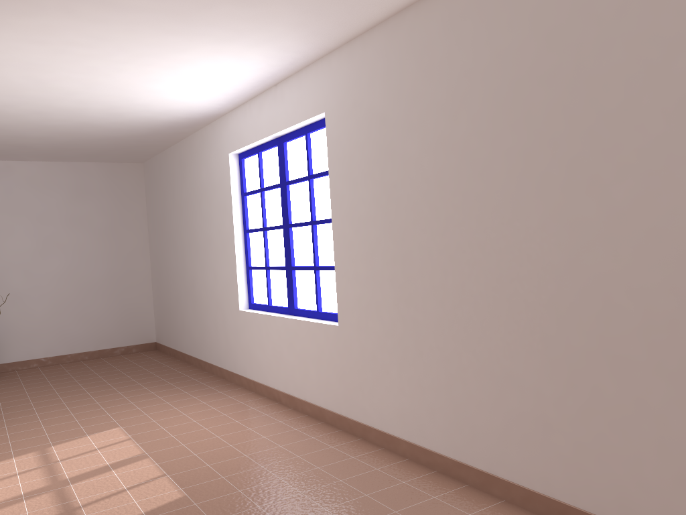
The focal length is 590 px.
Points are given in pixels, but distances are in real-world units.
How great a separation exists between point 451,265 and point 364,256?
0.79 meters

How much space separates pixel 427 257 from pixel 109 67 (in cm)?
242

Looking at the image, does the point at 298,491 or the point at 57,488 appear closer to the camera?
the point at 298,491

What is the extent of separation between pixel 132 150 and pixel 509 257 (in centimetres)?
546

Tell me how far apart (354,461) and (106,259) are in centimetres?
538

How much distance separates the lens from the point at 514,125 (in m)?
2.62

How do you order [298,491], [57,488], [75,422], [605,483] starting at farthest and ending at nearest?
[75,422]
[57,488]
[298,491]
[605,483]

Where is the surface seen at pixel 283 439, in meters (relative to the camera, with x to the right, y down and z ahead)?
(-0.39, 1.20, 3.91)

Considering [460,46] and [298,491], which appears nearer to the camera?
[460,46]

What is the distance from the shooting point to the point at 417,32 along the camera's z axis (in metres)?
3.13

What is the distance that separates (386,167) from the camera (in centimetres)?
343

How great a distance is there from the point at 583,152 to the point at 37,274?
22.3 feet

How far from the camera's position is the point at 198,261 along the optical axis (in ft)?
20.7

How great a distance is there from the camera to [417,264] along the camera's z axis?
3.26 m

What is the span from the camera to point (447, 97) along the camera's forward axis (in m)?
2.97

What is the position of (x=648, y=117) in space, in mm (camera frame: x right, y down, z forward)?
(1088, -498, 2118)

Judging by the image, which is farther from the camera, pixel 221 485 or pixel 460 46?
pixel 221 485

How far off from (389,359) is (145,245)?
210 inches

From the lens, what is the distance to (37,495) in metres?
3.23

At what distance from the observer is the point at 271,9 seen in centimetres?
308

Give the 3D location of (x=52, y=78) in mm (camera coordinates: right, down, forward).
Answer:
(-1968, -1210, 4025)

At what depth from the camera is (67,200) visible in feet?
24.4

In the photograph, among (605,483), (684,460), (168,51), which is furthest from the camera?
(168,51)
